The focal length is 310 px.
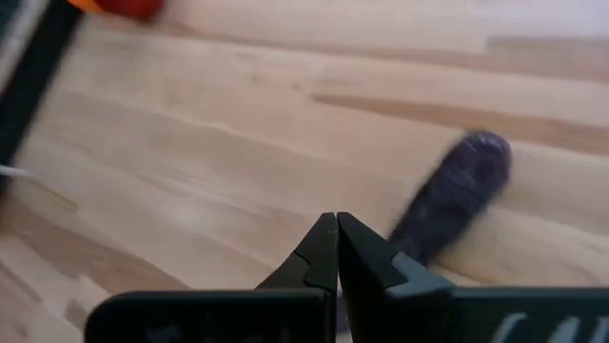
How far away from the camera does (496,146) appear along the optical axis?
186 millimetres

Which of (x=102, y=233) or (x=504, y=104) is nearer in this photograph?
(x=504, y=104)

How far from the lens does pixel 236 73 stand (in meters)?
0.297

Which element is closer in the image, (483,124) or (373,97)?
(483,124)

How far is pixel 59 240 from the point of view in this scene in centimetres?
33.5

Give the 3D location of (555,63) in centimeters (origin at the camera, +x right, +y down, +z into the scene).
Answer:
(15.5, -6.8, 19.4)

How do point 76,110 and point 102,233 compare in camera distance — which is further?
point 76,110

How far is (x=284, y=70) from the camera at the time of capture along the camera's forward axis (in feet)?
0.905

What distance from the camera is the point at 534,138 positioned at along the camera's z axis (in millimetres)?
188

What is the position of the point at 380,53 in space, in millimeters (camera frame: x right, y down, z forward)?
(55, -92, 243)

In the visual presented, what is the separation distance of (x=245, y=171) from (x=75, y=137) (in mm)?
258

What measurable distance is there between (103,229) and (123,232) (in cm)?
3.1

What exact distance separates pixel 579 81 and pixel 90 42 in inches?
20.80

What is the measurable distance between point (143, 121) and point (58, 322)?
0.217 metres

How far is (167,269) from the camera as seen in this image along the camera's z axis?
0.269 metres

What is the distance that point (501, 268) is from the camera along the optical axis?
0.177 meters

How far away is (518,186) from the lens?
185mm
